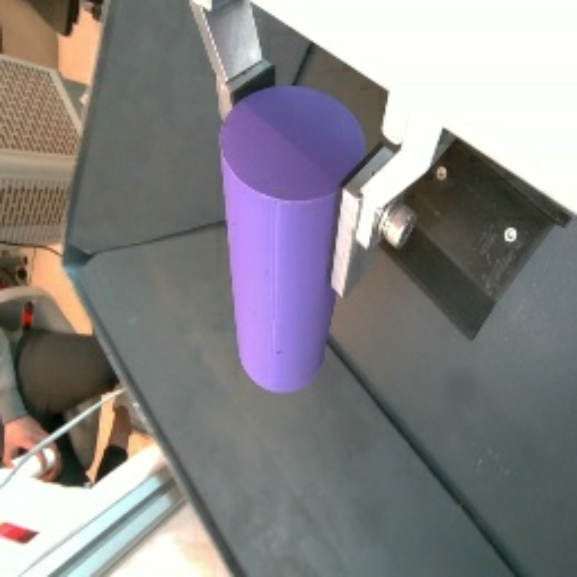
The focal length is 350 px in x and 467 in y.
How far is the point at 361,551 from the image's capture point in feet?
1.18

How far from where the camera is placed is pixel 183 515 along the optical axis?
442 mm

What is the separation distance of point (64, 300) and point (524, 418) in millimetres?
2470

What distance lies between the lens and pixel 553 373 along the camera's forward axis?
321 millimetres

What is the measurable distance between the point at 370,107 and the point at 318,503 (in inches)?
12.90

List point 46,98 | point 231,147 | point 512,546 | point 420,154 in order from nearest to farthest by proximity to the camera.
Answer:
1. point 420,154
2. point 231,147
3. point 512,546
4. point 46,98

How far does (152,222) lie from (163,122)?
10.5 centimetres

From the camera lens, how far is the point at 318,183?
0.11 m

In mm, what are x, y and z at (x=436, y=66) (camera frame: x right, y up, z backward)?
(28, 30, -64)

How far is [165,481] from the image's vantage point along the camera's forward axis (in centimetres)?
43.5

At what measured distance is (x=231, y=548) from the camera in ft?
1.21

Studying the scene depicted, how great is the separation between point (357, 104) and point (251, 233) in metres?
0.32

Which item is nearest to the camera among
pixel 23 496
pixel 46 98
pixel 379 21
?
pixel 379 21

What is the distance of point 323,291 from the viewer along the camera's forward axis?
5.40 inches

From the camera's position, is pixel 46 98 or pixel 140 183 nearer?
pixel 140 183

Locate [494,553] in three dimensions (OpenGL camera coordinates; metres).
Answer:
(0.217, -0.203, -0.355)

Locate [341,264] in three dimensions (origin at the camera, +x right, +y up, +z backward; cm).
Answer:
(2.1, 0.6, -12.3)

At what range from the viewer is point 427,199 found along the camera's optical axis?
35.7 cm

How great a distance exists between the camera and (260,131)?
11.9 centimetres

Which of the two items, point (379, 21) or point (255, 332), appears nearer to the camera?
point (379, 21)

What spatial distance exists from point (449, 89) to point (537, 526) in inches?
16.09

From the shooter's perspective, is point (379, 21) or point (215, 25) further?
point (215, 25)

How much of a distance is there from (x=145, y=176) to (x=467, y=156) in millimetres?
377
